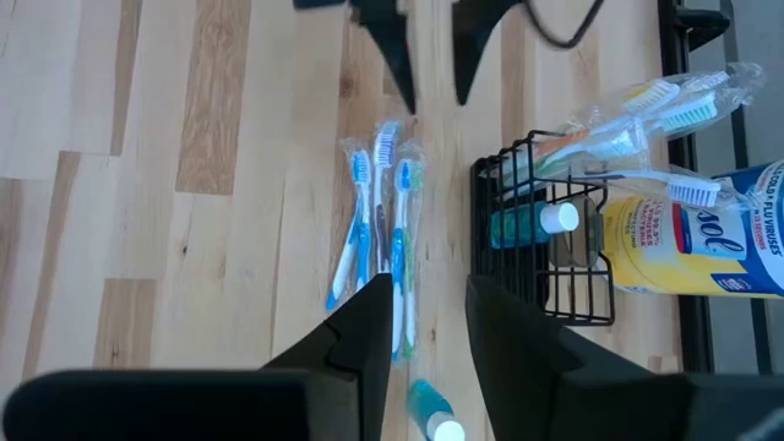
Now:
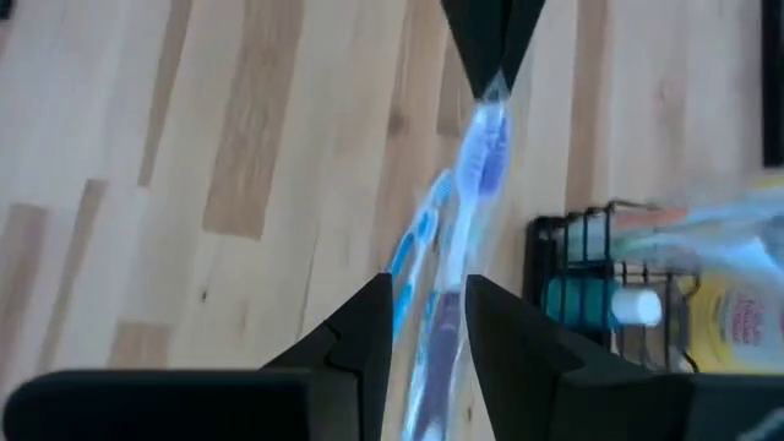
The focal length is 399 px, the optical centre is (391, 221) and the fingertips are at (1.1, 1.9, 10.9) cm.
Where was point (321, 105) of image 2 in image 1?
[277, 73]
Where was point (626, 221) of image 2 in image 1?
[545, 148]
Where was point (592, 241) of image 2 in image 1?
[520, 169]
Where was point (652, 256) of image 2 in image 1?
[568, 174]
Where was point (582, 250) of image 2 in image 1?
[513, 178]
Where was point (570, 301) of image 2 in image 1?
[507, 226]
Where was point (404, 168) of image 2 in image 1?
[357, 124]
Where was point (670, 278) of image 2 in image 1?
[587, 196]
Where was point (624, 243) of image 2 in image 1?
[542, 163]
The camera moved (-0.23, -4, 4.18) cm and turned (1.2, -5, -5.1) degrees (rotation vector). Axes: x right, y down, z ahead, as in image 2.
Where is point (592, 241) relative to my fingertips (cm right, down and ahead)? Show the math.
Same point in image 1: (520, 169)
Lens distortion: small
Without the rotation = (520, 169) rotated by (-1.2, 5, 5.1) degrees = (563, 189)
Parallax in y = 189 - 241 = -52 px
Pixels from centre = 189 - 221 = -32 px
Depth = (focal length * move down - pixels from centre * move ahead) / parallax = (399 * (-4) - (-32) * 4.18) / (-52) = (-1596 - (-133.76)) / (-52) = -1462.24 / (-52) = 28.1 cm
Right of the camera = (x - centre x) * depth / focal length = (592 - 391) * 28.1 / 399 = 14.2 cm
Down from the camera = (y - centre y) * depth / focal length = (241 - 221) * 28.1 / 399 = 1.4 cm
Offset = (right, down, depth) - fingertips = (14.2, 1.4, 28.1) - (1.1, 1.9, 10.9) = (13.1, -0.5, 17.2) cm
Would closing now pinch that exact spot? no
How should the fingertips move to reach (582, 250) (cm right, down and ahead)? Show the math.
Same point in image 1: (513, 178)
Lens distortion: small
Without the rotation = (513, 178) rotated by (-1.2, 5, 5.1) degrees = (555, 198)
Parallax in y = 198 - 250 = -52 px
Pixels from centre = 198 - 221 = -23 px
Depth = (focal length * move down - pixels from centre * move ahead) / parallax = (399 * (-4) - (-23) * 4.18) / (-52) = (-1596 - (-96.14)) / (-52) = -1499.86 / (-52) = 28.8 cm
Right of the camera = (x - centre x) * depth / focal length = (582 - 391) * 28.8 / 399 = 13.8 cm
Down from the camera = (y - centre y) * depth / focal length = (250 - 221) * 28.8 / 399 = 2.1 cm
Offset = (right, down, depth) - fingertips = (13.8, 2.1, 28.8) - (1.1, 1.9, 10.9) = (12.7, 0.2, 17.9) cm
Would closing now pinch that exact spot? no
